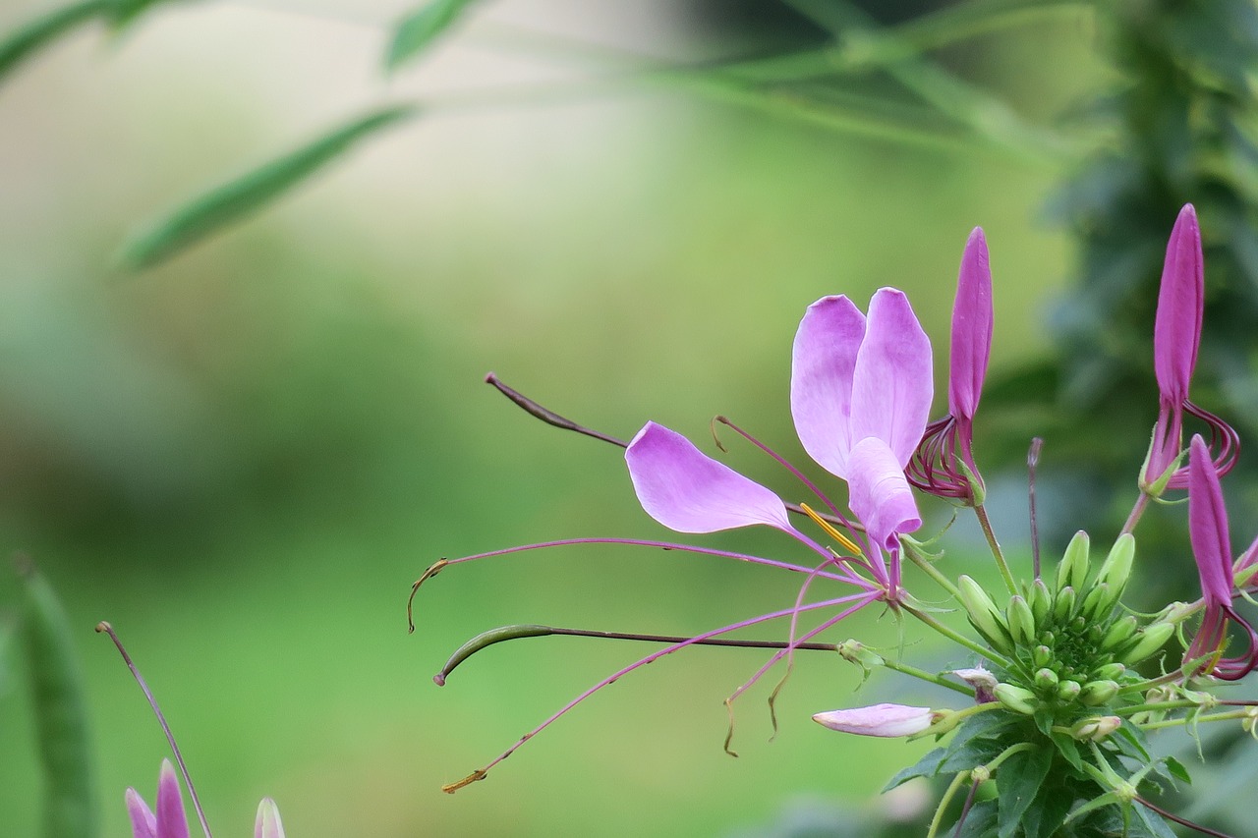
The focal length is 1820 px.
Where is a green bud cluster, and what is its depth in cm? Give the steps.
Location: (1065, 637)
Edge pixels: (996, 690), (1133, 556)
Span in pixels = sqrt((1133 - 996)^2 + (690 - 556)^2) = 192 px
Physical span ≈ 1.9 cm
Distance = focal length * physical span / span in pixels = 1820 * 1.9 / 192 = 18.0 cm
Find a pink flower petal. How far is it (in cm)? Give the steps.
Location: (1179, 307)
Edge pixels: (1172, 400), (1189, 204)
Span in pixels = sqrt((1189 - 1172)^2 + (400 - 204)^2) = 197 px
Physical span ≈ 1.9 cm
Distance = focal length * physical span / span in pixels = 1820 * 1.9 / 197 = 17.6 cm
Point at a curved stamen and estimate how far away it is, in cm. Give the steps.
Location: (630, 668)
Edge pixels: (441, 789), (865, 592)
Span in pixels = sqrt((865 - 441)^2 + (789 - 592)^2) = 468 px
Physical span ≈ 4.5 cm
Distance = focal length * physical span / span in pixels = 1820 * 4.5 / 468 = 17.5 cm
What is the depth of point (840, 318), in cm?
18.1
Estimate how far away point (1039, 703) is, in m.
0.176
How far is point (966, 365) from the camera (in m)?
0.179
